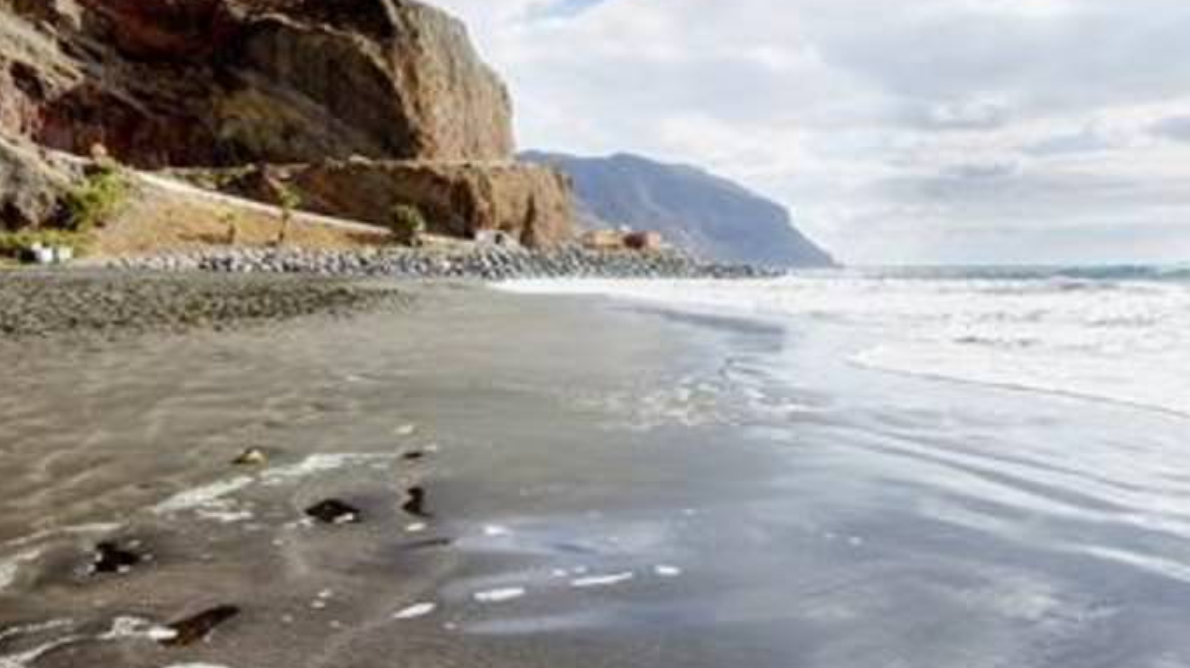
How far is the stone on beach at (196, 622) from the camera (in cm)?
380.7
